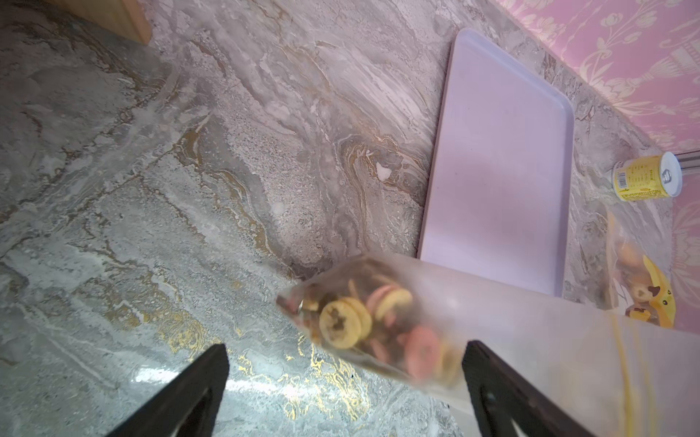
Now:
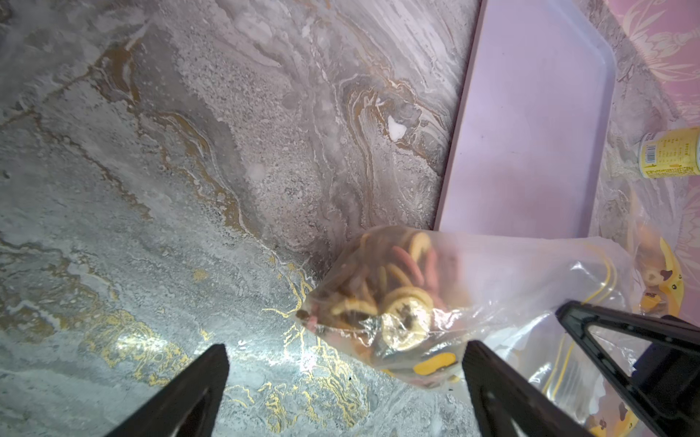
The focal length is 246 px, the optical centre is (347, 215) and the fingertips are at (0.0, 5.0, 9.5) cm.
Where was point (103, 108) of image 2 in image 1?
[180, 170]
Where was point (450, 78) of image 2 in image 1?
[425, 131]
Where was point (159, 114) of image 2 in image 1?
[214, 171]
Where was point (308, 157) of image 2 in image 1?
[316, 196]
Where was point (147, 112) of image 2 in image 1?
[206, 171]
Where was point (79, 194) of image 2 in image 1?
[161, 227]
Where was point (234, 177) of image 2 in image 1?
[263, 213]
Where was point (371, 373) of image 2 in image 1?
[370, 373]
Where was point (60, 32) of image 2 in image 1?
[158, 125]
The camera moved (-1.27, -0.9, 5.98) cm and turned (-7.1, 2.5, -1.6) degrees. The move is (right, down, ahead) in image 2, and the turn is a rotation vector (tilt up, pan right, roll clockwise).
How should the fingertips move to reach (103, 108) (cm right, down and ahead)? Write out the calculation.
In image 1: (180, 170)
Lens distortion: small
Without the rotation = (180, 170) rotated by (7.1, -2.5, 1.6) degrees = (160, 130)
Disparity in x = 160 - 103 = 57 px
Pixels from centre = 160 - 347 = -187 px
Depth = (focal length × move right - pixels from centre × move ahead) / disparity = (246 × (-1.27) - (-187) × 5.98) / 57 = (-312.42 - (-1118.26)) / 57 = 805.84 / 57 = 14.1 cm
Right of the camera ≈ -14.0 cm
Down from the camera ≈ -5.8 cm
Offset = (right, down, depth) - fingertips = (-14.0, -5.8, 14.1) - (0.0, 5.0, 9.5) = (-14.0, -10.8, 4.6) cm
Between the fingers? no
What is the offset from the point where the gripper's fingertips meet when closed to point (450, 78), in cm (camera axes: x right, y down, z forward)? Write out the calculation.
In image 1: (425, 131)
Lens distortion: small
Without the rotation = (425, 131) rotated by (7.1, -2.5, 1.6) degrees = (420, 99)
Disparity in x = 420 - 450 = -30 px
Pixels from centre = 420 - 347 = 73 px
Depth = (focal length × move right - pixels from centre × move ahead) / disparity = (246 × (-1.27) - 73 × 5.98) / (-30) = (-312.42 - 436.54) / (-30) = -748.96 / (-30) = 25.0 cm
Right of the camera ≈ 10.5 cm
Down from the camera ≈ -13.0 cm
Offset = (right, down, depth) - fingertips = (10.5, -13.0, 25.0) - (0.0, 5.0, 9.5) = (10.5, -18.0, 15.5) cm
Between the fingers? no
